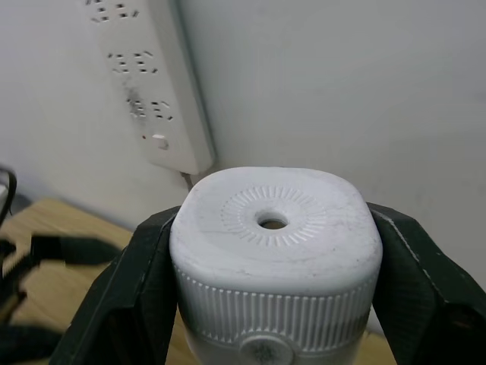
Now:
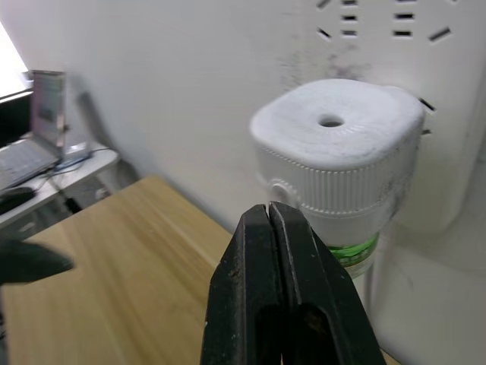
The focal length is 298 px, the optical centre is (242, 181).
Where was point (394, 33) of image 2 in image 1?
[141, 70]
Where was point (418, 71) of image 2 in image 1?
[155, 87]
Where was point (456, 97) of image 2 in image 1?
[171, 98]
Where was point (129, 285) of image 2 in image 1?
[29, 289]
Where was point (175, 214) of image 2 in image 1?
[71, 225]
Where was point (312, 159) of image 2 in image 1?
moved
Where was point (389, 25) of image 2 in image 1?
[138, 66]
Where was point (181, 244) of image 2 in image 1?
hidden
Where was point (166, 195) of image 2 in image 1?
[61, 211]
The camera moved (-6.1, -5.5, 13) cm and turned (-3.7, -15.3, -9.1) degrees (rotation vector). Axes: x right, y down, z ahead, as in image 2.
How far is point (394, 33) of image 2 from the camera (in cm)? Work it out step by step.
Match in image 1: (141, 70)
Lens distortion: small
Without the rotation = (141, 70) rotated by (3.7, 15.3, 9.1) degrees = (242, 45)
Shift in x = 242 - 394 = -152 px
Pixels from centre = 242 - 242 = 0 px
Depth = (focal length · move right - pixels from centre · move ahead) / shift = (298 · (-6.1) - 0 · 13) / (-152) = (-1817.8 - 0) / (-152) = -1817.8 / (-152) = 12.0 cm
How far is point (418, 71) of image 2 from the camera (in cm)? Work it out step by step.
Match in image 1: (155, 87)
Lens distortion: small
Without the rotation = (155, 87) rotated by (3.7, 15.3, 9.1) degrees = (253, 63)
Shift in x = 253 - 418 = -165 px
Pixels from centre = 253 - 242 = 11 px
Depth = (focal length · move right - pixels from centre · move ahead) / shift = (298 · (-6.1) - 11 · 13) / (-165) = (-1817.8 - 143) / (-165) = -1960.8 / (-165) = 11.9 cm
